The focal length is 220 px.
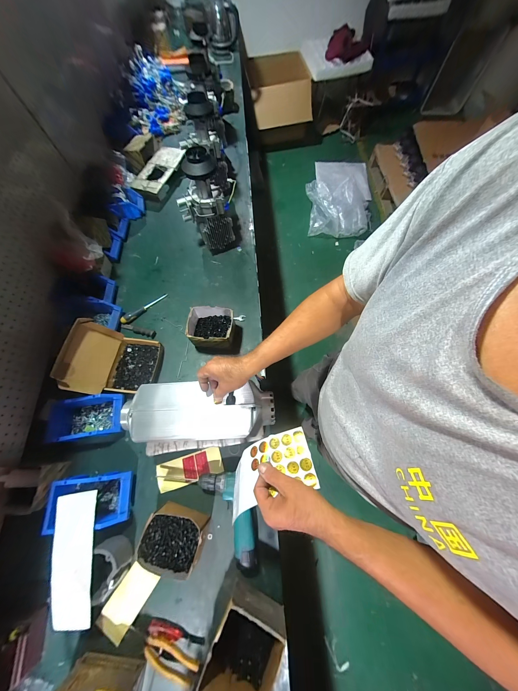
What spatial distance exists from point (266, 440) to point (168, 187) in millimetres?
1273

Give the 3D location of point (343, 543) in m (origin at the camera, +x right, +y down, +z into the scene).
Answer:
(0.114, 0.265, 0.298)

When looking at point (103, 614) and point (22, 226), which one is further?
point (22, 226)

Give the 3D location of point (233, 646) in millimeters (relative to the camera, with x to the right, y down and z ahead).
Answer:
(-54, 631, 466)

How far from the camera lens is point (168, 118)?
1310 mm

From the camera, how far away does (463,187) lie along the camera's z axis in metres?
0.18

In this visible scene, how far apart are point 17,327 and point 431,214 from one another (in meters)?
1.03

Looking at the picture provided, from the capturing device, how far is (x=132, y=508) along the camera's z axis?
620 millimetres

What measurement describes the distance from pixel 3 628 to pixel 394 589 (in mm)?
842

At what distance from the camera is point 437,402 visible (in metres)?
0.19

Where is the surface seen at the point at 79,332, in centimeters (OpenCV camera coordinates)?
(-54.2, -3.9, 67.0)

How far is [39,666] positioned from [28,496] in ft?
1.19

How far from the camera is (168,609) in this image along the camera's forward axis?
0.54 metres

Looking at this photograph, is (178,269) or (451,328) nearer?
(451,328)

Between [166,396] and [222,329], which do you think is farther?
[222,329]

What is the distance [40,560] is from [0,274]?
80.2cm

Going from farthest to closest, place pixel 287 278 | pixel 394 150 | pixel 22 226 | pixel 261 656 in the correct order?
pixel 394 150 > pixel 287 278 > pixel 22 226 > pixel 261 656

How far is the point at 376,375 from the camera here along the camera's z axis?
0.25 meters

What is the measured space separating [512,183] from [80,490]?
0.92 meters

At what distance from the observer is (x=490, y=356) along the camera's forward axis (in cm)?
15.6

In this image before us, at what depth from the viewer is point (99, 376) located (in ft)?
2.25

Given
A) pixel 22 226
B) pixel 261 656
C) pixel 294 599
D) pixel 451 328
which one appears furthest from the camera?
pixel 294 599

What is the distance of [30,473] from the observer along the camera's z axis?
23.83 inches
